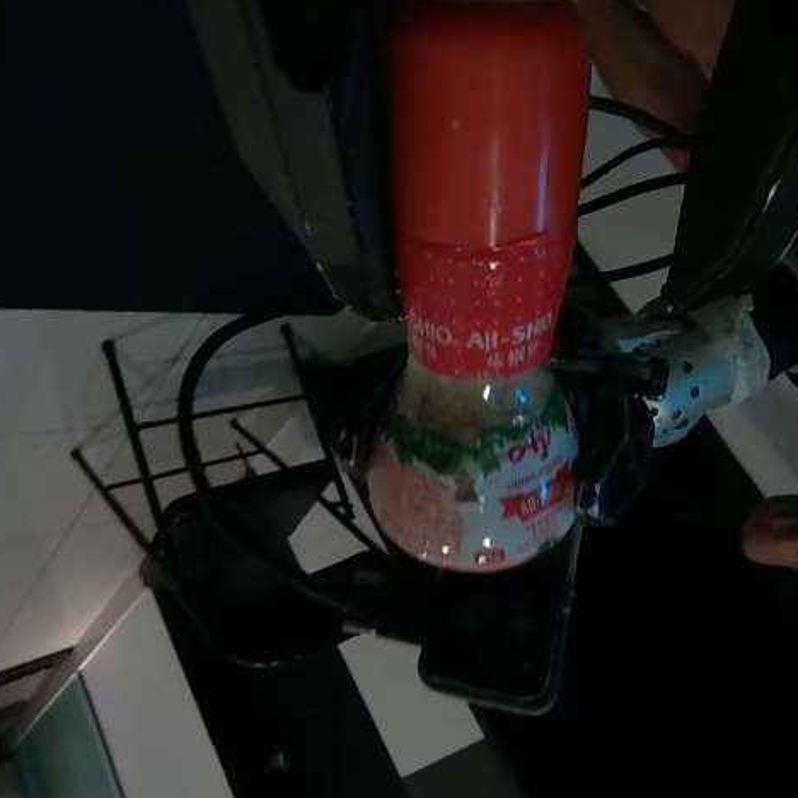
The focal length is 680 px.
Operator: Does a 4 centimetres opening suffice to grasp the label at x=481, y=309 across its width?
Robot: Yes
